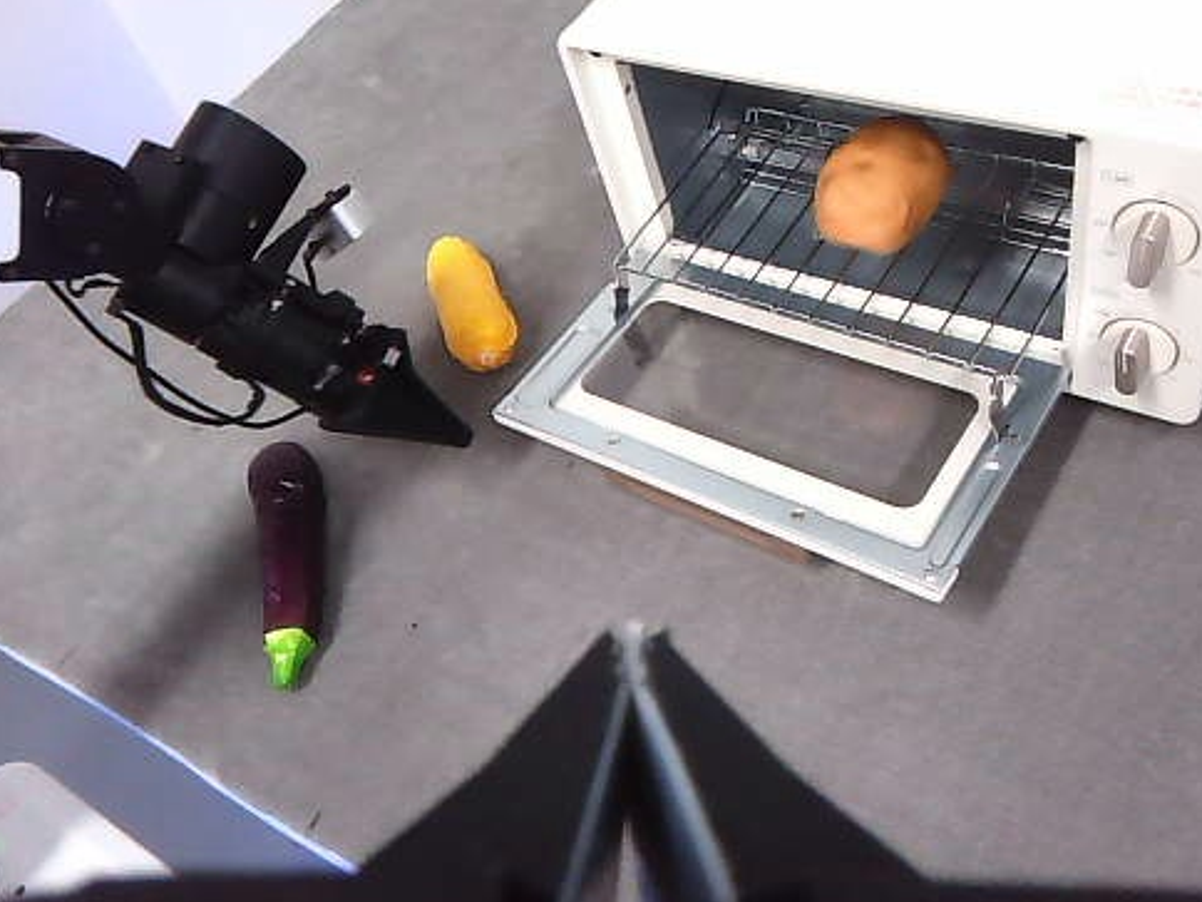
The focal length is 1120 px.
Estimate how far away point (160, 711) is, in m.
0.66
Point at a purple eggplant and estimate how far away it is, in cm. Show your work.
Pixel: (289, 530)
Opposite edges: (263, 568), (324, 562)
Size in the image = √((324 − 263)² + (568 − 562)²) = 61 px
Physical size ≈ 3.5 cm
Depth = focal length × physical size / size in the image = 1120 × 3.5 / 61 = 64.3 cm
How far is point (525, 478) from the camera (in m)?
0.70
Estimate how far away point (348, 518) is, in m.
0.71
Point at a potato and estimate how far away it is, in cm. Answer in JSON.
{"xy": [885, 185], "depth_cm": 58.7}
